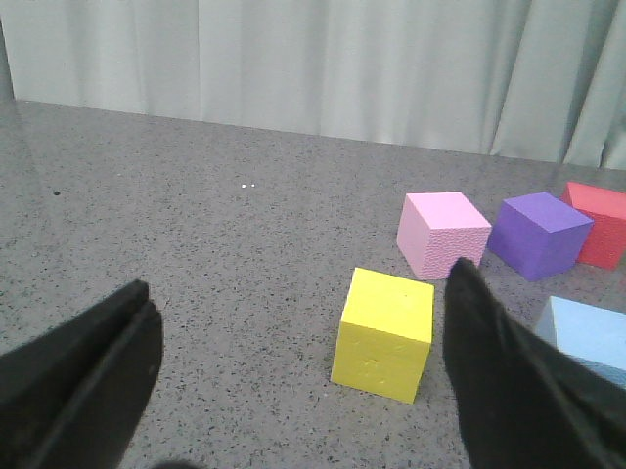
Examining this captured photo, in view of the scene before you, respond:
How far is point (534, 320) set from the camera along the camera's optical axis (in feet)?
1.390

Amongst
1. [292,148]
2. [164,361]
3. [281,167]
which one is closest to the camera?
[164,361]

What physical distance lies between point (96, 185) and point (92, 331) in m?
0.520

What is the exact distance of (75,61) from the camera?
712 millimetres

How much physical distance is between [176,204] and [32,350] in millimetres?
473

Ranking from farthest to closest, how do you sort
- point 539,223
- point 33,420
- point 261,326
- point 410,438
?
point 539,223, point 261,326, point 410,438, point 33,420

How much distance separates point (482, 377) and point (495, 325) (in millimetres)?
11

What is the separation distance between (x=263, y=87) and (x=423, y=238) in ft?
1.238

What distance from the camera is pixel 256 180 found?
1.955 feet

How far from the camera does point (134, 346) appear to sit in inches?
3.55

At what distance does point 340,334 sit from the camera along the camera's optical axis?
322 mm

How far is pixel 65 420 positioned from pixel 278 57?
66.0 centimetres

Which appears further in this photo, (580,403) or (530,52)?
(530,52)

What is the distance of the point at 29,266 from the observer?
1.399ft

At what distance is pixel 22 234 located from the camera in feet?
1.525

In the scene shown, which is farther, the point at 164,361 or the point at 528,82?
the point at 528,82

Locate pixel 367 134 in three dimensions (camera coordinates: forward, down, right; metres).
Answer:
(0.729, -0.119, 0.081)

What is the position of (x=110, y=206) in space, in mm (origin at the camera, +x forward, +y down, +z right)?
(517, -7, -218)

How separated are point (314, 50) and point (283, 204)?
0.252 meters

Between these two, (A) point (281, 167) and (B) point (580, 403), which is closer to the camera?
(B) point (580, 403)

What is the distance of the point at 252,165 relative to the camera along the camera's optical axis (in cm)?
62.8

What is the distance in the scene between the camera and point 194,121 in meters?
0.737

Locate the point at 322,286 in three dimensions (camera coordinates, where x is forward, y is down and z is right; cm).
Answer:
(43.7, 6.8, 0.8)
